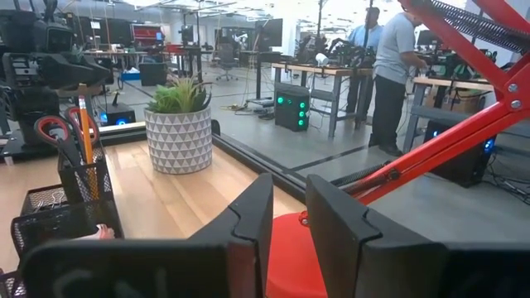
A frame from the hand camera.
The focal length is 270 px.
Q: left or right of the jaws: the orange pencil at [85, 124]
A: left
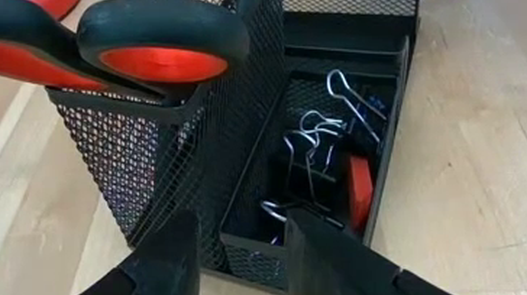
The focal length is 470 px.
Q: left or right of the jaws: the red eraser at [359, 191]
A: right
